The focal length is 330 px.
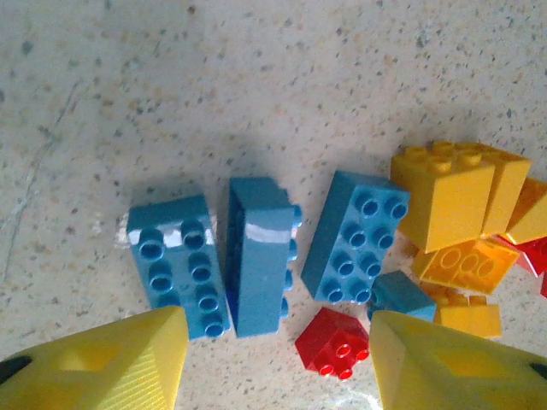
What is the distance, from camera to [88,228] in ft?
0.45

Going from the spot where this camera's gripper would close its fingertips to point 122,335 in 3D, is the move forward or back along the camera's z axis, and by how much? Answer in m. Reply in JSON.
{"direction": "back", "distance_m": 0.020}

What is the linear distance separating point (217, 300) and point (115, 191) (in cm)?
6.1

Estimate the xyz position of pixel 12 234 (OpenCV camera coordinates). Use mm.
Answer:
(-102, 12, 129)

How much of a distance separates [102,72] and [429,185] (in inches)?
5.35

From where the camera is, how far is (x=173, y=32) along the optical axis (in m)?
0.12

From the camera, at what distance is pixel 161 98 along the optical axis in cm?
12.4

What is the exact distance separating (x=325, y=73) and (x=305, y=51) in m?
0.01

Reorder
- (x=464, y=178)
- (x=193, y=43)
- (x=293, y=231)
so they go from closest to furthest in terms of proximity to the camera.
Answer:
(x=193, y=43) → (x=464, y=178) → (x=293, y=231)

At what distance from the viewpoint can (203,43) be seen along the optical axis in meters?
0.12

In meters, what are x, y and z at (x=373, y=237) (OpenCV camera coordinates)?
(0.047, 0.016, 0.157)

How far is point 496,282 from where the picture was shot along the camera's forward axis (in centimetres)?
19.8

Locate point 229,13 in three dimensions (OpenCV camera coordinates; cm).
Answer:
(-1.6, -6.8, 11.8)

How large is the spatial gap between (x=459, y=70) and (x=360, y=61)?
2.10 inches

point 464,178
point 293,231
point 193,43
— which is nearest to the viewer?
point 193,43

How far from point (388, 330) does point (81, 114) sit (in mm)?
121

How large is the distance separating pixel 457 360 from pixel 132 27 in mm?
134

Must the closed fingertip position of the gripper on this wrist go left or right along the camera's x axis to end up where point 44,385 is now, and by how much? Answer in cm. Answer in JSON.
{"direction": "left", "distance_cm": 4.2}

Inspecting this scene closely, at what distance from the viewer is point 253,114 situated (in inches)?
5.36

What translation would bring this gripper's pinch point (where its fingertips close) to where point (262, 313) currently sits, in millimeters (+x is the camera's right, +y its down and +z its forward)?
(-6, 12, 49)

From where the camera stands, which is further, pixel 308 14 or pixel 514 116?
pixel 514 116

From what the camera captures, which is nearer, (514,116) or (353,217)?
(353,217)

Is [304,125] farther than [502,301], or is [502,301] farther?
[502,301]

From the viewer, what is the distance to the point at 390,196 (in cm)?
15.1

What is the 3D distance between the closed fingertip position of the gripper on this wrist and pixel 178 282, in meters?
0.06

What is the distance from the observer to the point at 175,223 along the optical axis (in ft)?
0.41

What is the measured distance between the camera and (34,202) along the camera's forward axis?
12.7 centimetres
